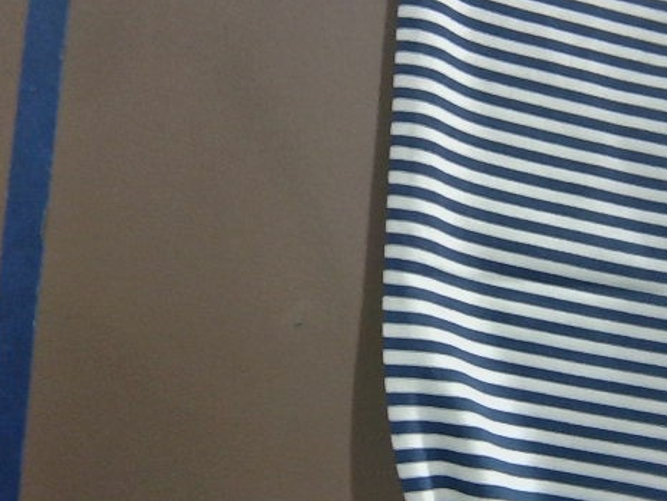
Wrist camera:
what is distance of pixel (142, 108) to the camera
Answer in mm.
175 millimeters.
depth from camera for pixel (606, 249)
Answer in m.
0.178 meters.
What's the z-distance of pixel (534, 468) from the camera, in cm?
17.3 centimeters.
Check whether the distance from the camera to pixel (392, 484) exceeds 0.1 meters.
Yep.
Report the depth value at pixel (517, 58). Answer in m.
0.183 meters.
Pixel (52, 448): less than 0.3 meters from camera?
Yep.
